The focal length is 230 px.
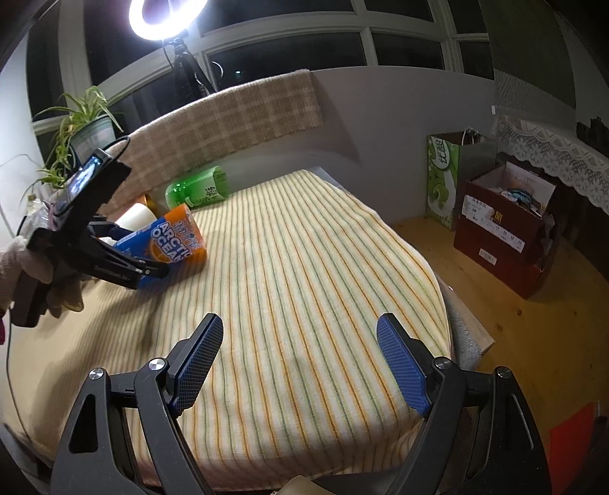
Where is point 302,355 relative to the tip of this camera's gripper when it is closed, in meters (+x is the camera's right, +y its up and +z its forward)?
(0.000, -0.031, 0.014)

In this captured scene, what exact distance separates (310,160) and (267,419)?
453 millimetres

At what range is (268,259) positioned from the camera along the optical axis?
0.755 ft

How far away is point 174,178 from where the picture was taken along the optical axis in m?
0.395

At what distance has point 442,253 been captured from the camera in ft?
1.606

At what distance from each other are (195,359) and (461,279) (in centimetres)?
51.7

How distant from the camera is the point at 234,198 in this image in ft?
1.241

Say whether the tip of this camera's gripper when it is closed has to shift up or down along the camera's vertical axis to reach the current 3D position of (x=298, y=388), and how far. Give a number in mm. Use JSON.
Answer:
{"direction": "down", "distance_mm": 45}

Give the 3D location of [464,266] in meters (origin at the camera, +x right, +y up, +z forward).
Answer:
(0.375, -0.030, 0.440)

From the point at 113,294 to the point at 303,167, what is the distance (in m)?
0.415

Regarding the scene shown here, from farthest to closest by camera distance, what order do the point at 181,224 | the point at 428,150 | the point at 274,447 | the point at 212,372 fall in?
the point at 428,150 > the point at 181,224 > the point at 212,372 > the point at 274,447

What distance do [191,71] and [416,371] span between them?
1291 mm

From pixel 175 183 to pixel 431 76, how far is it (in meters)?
0.628

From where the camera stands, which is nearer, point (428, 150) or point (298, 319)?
point (298, 319)

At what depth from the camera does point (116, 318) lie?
8.16 inches

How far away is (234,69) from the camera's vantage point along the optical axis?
0.835m

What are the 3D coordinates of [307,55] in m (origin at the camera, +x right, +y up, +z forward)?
(0.039, 1.005, 0.880)

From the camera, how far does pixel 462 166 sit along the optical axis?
1.395 ft

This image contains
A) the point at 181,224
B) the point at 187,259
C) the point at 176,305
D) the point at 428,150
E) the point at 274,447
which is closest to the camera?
the point at 274,447

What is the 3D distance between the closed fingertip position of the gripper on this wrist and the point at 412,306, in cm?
7.8

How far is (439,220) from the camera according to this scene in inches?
22.46

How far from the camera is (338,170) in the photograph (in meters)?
0.490

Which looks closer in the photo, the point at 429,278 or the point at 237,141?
the point at 429,278

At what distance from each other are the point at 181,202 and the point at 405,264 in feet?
1.214

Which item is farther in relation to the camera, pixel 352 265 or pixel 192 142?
pixel 192 142

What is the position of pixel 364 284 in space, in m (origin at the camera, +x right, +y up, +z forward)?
(0.051, -0.024, 0.179)

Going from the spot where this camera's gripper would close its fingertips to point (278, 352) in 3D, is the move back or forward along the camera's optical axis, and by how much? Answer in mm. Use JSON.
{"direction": "forward", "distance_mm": 20}
